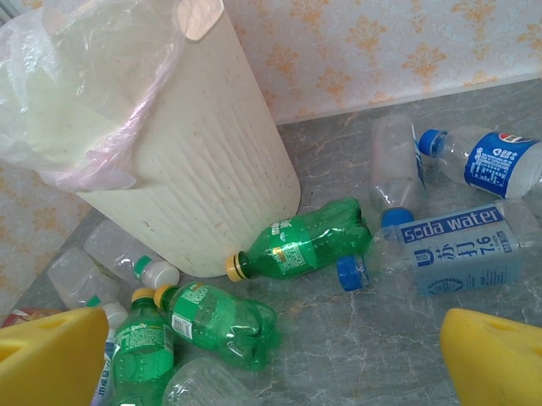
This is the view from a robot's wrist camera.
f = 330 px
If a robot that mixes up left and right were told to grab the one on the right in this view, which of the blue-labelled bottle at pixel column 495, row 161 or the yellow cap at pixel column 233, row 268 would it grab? the yellow cap
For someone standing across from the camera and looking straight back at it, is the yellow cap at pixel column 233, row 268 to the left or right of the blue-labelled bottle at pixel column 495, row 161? right
